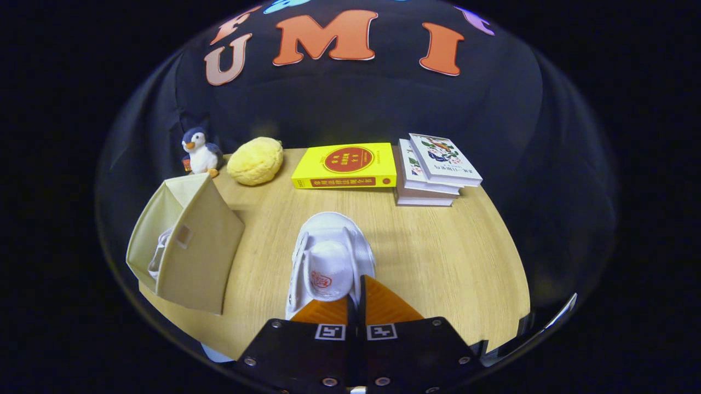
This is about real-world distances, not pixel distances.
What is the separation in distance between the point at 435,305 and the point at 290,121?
2.530ft

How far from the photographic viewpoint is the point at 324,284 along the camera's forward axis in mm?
119

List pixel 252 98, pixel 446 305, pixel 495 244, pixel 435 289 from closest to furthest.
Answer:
pixel 446 305
pixel 435 289
pixel 495 244
pixel 252 98

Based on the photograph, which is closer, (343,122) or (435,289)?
(435,289)

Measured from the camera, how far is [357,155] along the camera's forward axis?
46.2 cm

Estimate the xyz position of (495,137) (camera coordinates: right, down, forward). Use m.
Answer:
(0.593, -0.325, 0.541)

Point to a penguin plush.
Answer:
(201, 151)

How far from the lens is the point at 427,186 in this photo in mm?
391

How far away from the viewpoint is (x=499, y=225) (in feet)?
1.219

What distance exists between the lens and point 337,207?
405mm

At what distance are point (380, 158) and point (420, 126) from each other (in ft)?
0.967

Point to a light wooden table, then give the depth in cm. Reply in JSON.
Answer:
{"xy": [438, 258], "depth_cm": 31.4}

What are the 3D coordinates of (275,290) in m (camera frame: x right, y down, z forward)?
(-0.141, 0.173, 0.255)

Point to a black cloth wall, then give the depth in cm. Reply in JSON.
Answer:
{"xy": [355, 103], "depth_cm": 53.3}

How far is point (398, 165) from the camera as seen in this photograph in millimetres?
461

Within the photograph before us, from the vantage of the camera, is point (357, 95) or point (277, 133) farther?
point (277, 133)

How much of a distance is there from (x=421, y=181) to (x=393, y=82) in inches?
16.24

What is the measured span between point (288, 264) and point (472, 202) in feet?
1.617

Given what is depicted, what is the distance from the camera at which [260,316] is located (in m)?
0.209

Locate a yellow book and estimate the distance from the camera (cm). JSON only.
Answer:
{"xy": [346, 164], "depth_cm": 43.5}

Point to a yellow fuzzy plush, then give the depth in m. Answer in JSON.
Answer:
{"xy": [256, 160], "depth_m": 0.395}

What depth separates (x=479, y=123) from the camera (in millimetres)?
524
